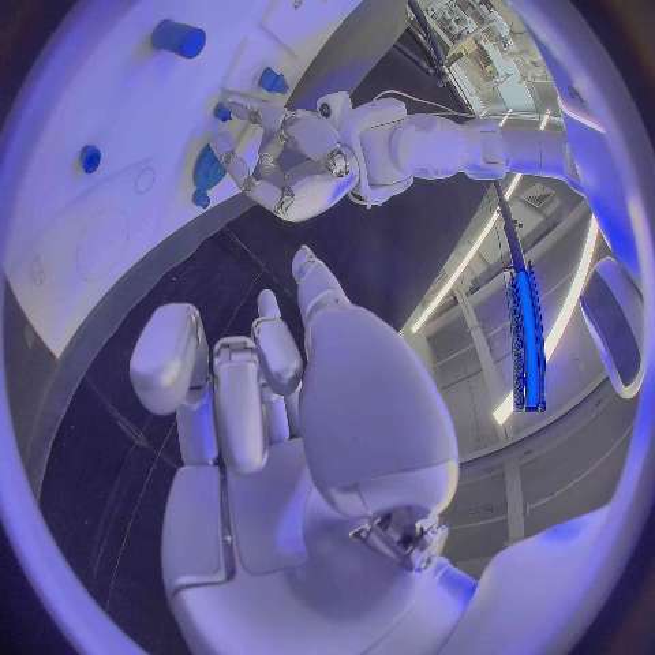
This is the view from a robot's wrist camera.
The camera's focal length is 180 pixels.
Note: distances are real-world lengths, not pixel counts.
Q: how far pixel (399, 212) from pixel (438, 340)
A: about 2358 millimetres
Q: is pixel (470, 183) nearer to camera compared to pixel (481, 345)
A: yes
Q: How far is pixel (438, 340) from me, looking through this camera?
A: about 2678 millimetres
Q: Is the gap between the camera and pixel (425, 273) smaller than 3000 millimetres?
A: yes
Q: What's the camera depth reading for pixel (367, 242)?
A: about 1048 millimetres
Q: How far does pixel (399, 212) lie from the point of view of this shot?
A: about 981 millimetres
